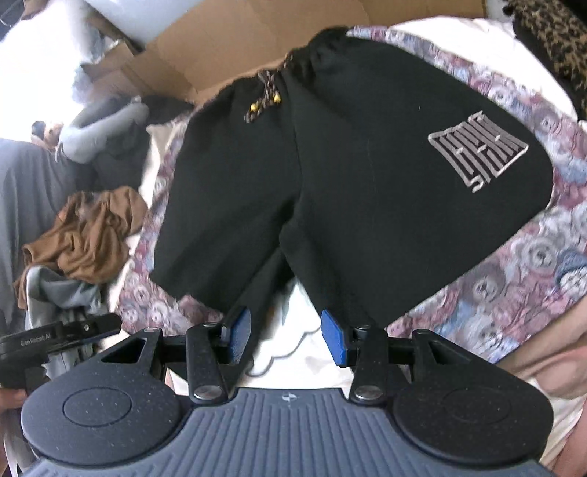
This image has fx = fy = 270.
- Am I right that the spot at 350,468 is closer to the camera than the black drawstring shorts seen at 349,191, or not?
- Yes
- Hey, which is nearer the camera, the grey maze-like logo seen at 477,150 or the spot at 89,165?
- The nearer one is the grey maze-like logo seen at 477,150.
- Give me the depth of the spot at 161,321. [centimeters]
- About 35.9 cm.
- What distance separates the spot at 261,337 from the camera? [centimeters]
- It's 26.6 cm away.
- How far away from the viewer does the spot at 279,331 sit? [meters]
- Roughly 0.258 m.
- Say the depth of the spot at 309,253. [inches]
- Roughly 10.4 in from the viewpoint.
